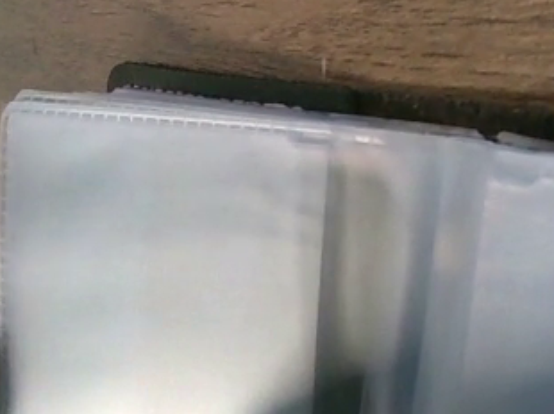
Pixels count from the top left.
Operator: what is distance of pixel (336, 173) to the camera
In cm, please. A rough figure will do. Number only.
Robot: 8
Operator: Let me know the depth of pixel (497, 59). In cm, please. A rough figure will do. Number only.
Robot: 8
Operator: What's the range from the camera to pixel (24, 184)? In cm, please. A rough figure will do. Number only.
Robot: 10
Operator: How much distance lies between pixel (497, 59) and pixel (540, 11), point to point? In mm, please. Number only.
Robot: 7
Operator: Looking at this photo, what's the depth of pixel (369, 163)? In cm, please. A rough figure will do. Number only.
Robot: 8
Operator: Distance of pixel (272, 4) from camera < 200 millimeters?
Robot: Yes.
